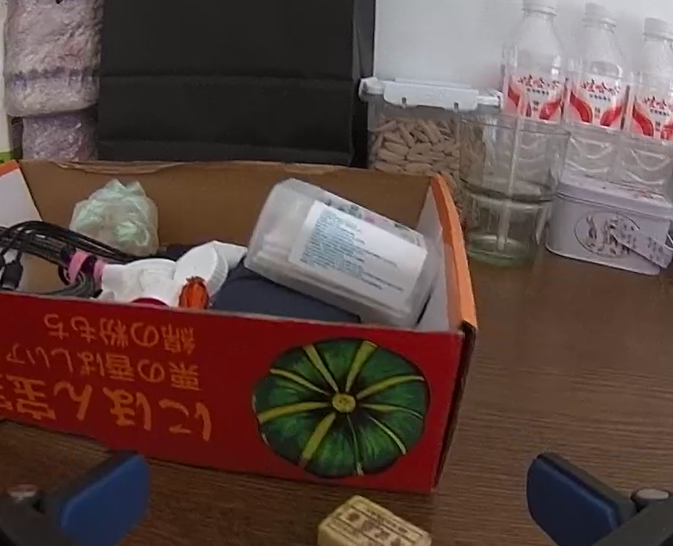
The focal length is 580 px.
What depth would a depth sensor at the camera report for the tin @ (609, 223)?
44.7 centimeters

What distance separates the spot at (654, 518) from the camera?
7.4 centimeters

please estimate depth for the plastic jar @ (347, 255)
25.7 centimeters

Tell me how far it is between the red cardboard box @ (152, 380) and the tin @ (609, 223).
39.4 centimeters

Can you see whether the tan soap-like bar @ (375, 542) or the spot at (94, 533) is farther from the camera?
the tan soap-like bar @ (375, 542)

